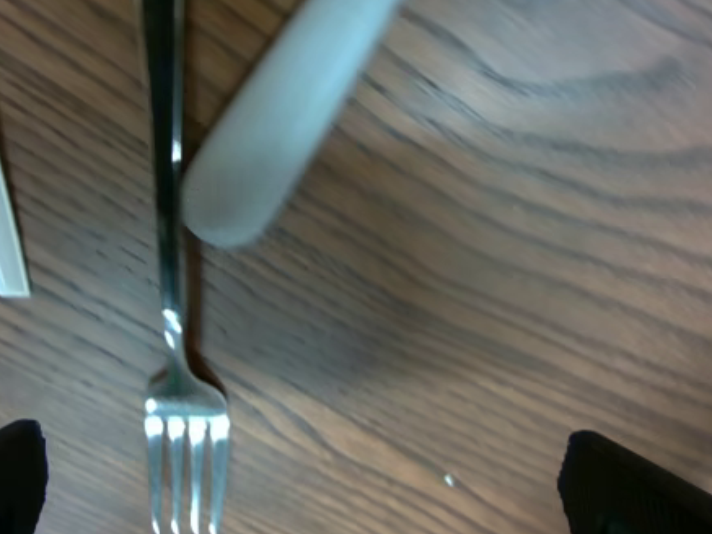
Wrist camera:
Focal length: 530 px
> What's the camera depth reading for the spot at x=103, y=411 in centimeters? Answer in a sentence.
The spot at x=103, y=411 sits 15.0 cm from the camera.
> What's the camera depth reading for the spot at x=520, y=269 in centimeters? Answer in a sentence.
The spot at x=520, y=269 sits 14.0 cm from the camera.
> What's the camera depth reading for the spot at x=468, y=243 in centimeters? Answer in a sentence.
The spot at x=468, y=243 sits 13.6 cm from the camera.
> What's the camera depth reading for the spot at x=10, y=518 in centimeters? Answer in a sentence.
The spot at x=10, y=518 sits 8.0 cm from the camera.
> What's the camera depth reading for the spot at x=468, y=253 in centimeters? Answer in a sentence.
The spot at x=468, y=253 sits 13.7 cm from the camera.
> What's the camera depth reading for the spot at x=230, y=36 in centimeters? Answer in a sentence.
The spot at x=230, y=36 sits 11.2 cm from the camera.
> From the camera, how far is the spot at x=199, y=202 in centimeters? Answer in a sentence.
The z-distance from the camera to the spot at x=199, y=202 is 12.6 cm.
